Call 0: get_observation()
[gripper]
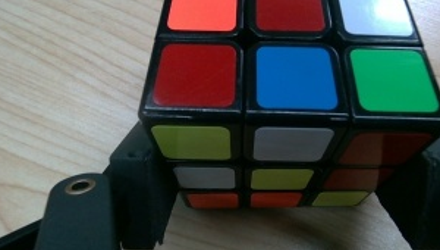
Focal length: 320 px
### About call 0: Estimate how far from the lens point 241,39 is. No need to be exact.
approximately 63 mm

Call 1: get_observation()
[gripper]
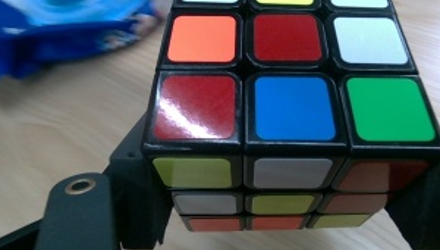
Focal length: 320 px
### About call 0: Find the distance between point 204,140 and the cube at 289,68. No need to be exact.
approximately 21 mm

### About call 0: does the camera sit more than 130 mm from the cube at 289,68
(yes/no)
no

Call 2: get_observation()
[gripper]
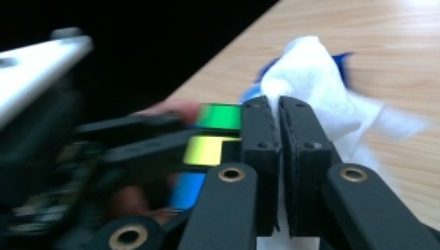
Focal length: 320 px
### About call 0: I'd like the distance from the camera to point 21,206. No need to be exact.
approximately 109 mm

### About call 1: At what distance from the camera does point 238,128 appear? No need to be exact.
approximately 62 mm

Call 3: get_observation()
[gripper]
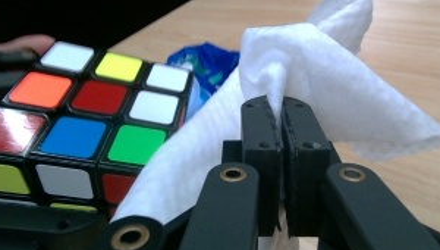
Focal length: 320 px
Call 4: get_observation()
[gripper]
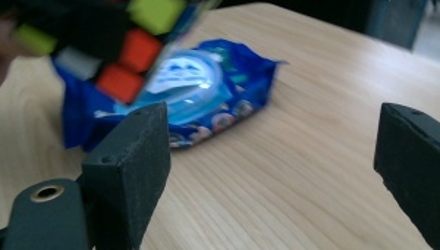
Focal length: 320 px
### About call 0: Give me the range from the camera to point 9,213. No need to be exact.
approximately 108 mm

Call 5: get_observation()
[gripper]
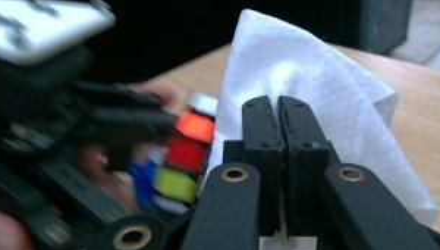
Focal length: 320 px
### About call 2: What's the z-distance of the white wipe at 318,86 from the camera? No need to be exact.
approximately 121 mm

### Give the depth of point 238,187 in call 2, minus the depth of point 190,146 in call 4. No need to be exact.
-202 mm

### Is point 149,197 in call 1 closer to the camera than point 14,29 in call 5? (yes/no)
yes

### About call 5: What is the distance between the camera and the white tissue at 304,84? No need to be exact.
approximately 121 mm

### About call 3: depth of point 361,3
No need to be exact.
approximately 125 mm

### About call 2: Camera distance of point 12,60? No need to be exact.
approximately 123 mm

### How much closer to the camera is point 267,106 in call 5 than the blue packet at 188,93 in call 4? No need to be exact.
191 mm

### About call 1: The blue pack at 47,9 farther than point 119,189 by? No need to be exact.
approximately 161 mm

